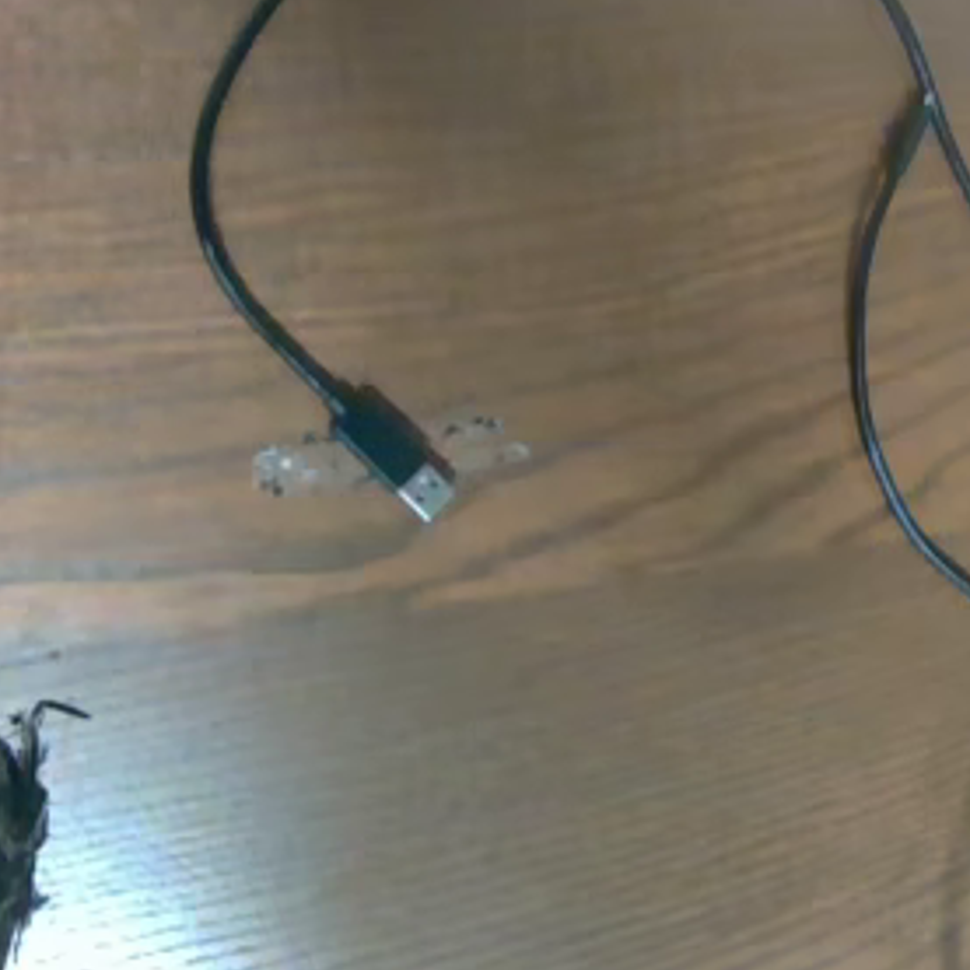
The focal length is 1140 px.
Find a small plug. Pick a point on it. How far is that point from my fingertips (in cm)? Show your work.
Where the fingertips would meet: pixel (574, 867), depth ≈ 9.5 cm
Small plug: pixel (372, 425), depth ≈ 33.1 cm
Forward = object depth − fingertip depth = 33.1 − 9.5 = 23.6 cm
Right of the fingertips ≈ -5.9 cm
Down from the fingertips ≈ -4.2 cm
Straight-line distance = √(forward² + right² + down²) = √(23.6² + (-5.9)² + (-4.2)²) = 24.7 cm
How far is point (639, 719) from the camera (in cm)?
36.6
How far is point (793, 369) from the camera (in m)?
0.385
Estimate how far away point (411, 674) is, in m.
0.341
